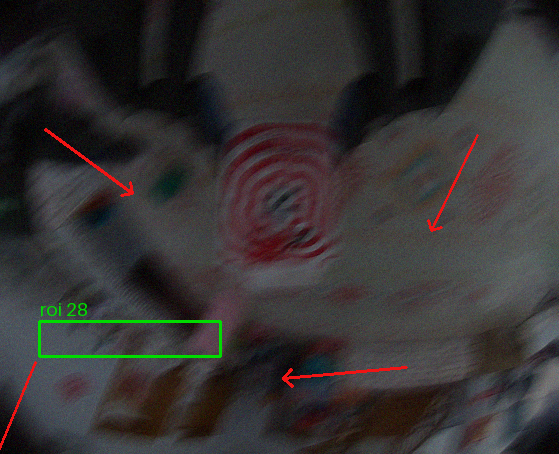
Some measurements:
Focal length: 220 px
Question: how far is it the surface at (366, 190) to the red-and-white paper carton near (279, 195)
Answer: 12.0 cm

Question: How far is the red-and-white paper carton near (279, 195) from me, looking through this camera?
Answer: 10.2 cm

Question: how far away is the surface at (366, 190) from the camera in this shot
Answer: 18.9 cm

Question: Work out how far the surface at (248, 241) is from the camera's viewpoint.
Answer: 11.0 cm

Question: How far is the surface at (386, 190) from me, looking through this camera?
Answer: 18.2 cm

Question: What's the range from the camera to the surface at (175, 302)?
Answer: 130.0 cm

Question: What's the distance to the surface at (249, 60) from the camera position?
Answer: 13.6 cm

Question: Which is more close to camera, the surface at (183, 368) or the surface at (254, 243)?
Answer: the surface at (254, 243)

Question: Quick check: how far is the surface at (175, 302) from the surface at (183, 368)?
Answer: 139.2 cm

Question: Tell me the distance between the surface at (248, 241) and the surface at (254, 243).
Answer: 0.3 cm

